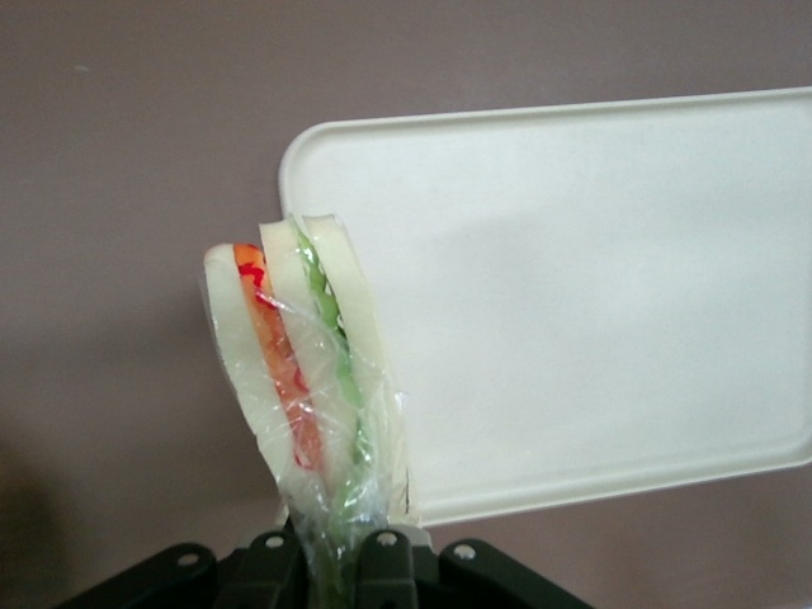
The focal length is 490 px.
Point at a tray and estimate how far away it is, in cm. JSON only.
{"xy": [596, 292], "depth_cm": 33.5}
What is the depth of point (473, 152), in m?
0.31
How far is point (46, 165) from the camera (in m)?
0.28
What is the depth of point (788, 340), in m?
0.36
